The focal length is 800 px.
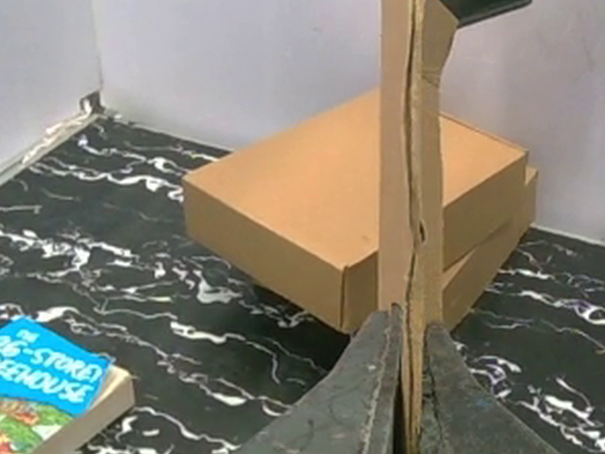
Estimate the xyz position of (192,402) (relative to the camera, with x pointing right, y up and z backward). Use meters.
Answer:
(-0.085, -0.138, -0.645)

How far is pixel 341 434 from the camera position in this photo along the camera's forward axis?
0.089m

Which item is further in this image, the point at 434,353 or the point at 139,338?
the point at 139,338

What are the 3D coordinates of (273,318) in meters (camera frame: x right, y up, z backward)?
(-0.024, -0.082, -0.726)

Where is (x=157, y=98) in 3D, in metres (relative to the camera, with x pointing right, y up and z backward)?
(-0.181, 0.163, -1.054)

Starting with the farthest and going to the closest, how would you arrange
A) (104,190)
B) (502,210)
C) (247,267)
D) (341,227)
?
(104,190) > (502,210) > (247,267) > (341,227)

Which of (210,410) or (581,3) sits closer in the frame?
(210,410)

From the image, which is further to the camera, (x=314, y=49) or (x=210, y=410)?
(x=314, y=49)

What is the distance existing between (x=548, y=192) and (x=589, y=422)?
322 millimetres

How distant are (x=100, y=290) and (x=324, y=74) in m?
0.353

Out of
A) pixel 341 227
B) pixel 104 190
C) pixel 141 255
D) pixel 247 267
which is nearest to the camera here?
pixel 341 227

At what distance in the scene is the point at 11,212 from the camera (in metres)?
0.856

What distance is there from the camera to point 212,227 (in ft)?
2.247

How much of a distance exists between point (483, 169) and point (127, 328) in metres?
0.342

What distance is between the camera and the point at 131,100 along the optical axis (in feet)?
3.527

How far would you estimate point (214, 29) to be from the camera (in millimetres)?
961

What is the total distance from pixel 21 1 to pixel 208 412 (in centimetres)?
53.2

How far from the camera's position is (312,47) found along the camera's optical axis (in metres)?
0.914

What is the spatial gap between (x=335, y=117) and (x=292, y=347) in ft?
0.755

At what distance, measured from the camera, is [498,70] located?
32.51 inches

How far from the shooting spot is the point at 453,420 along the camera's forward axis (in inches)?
3.60

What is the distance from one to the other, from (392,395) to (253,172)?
1.954ft

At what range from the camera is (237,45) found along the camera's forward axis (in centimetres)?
95.8
